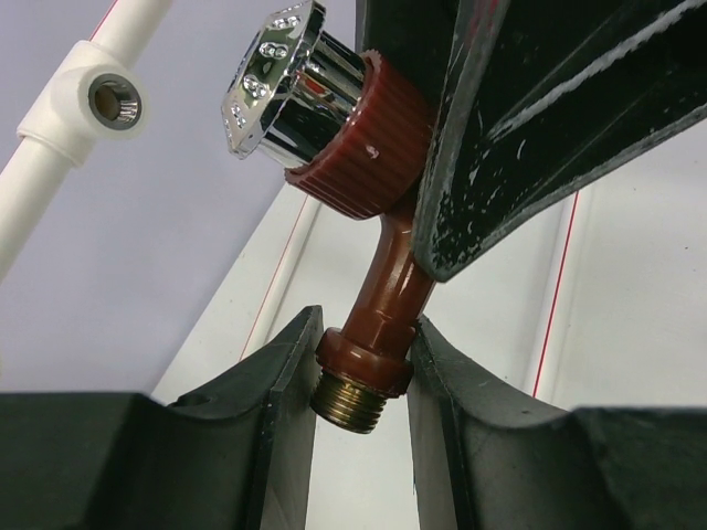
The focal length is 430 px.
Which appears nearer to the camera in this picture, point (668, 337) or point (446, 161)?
point (446, 161)

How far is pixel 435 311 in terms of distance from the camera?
50.1 cm

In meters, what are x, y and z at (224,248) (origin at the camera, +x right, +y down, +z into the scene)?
(-0.227, -0.028, 0.730)

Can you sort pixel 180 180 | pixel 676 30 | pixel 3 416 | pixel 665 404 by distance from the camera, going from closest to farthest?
pixel 3 416 → pixel 676 30 → pixel 665 404 → pixel 180 180

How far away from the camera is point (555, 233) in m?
0.466

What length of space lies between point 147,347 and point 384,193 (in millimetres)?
687

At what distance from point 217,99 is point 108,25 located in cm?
41.6

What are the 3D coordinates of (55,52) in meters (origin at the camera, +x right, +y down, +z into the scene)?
(-0.351, -0.247, 0.494)

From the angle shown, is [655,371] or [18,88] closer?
[655,371]

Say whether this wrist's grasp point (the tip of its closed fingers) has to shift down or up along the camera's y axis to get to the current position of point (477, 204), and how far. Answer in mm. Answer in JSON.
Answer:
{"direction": "up", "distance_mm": 33}

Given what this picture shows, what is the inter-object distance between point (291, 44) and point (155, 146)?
0.586 metres

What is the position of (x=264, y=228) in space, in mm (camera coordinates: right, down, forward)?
(-161, -64, 733)

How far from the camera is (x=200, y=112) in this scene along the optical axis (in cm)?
63.0

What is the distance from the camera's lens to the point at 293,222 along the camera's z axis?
701mm

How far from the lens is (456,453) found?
0.065 m

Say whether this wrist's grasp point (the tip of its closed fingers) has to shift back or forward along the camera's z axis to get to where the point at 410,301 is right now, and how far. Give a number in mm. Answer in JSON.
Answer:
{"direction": "back", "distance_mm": 34}

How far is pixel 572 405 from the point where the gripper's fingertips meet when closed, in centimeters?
32.7

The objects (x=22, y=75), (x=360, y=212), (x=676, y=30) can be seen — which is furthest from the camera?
(x=22, y=75)

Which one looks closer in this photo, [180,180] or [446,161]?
[446,161]

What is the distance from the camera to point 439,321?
49.4cm

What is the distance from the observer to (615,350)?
0.390 metres

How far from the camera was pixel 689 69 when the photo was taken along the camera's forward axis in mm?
91

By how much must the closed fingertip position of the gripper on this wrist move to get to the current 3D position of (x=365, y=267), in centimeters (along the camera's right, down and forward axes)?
(0.7, -1.6, 43.5)

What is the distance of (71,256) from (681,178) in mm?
723

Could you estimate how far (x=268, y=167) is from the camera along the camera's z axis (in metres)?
0.739

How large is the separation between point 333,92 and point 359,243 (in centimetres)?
50.8
